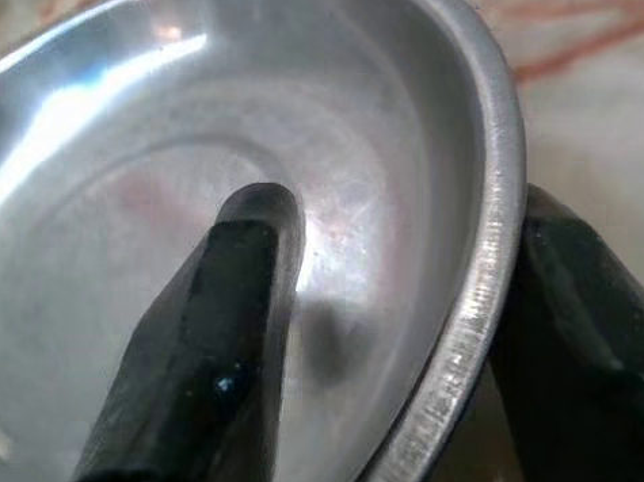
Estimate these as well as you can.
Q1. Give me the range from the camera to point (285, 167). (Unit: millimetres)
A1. 150 mm.

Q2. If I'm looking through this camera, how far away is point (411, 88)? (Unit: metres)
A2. 0.127 m.

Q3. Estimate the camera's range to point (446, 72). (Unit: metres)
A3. 0.111 m.

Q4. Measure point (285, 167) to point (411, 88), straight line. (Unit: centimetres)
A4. 4.2 cm.

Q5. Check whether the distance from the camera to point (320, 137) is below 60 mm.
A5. No.

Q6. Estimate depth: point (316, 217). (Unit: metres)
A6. 0.135 m.

